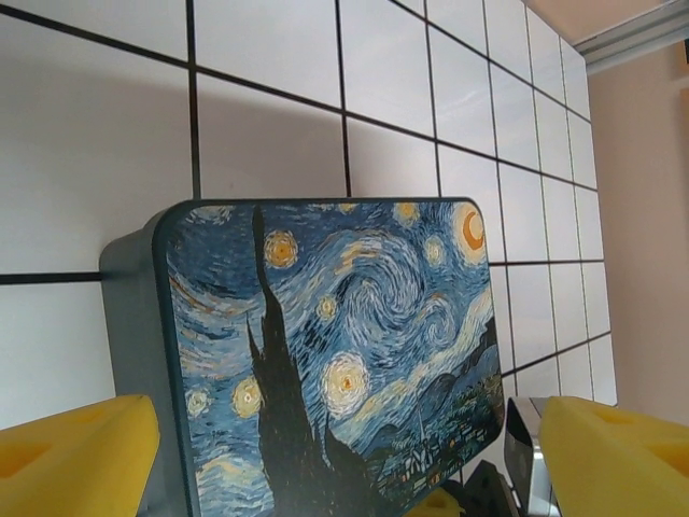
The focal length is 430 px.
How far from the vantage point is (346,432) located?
153 millimetres

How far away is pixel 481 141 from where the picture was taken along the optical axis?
38.7cm

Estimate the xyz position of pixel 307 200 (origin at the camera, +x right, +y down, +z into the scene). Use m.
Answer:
(-0.012, -0.021, 0.150)

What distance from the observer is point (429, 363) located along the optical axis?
188mm

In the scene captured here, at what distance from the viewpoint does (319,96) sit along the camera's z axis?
0.848 feet

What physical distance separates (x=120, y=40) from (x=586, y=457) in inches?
8.67

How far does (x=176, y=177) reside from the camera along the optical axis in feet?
0.639

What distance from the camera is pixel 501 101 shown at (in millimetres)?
421

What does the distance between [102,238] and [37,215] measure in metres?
0.023

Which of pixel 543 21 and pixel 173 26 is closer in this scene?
pixel 173 26

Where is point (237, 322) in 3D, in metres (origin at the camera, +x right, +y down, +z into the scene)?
(-0.031, 0.018, 0.128)

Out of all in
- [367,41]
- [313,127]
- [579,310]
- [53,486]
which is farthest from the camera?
[579,310]

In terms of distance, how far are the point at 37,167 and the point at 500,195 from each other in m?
0.361

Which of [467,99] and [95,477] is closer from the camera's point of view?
[95,477]

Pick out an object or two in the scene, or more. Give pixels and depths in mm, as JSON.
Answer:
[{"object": "box", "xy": [324, 324], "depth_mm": 150}]

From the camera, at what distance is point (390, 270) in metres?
0.175

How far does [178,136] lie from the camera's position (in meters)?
0.197

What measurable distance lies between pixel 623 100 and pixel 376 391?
67.3cm
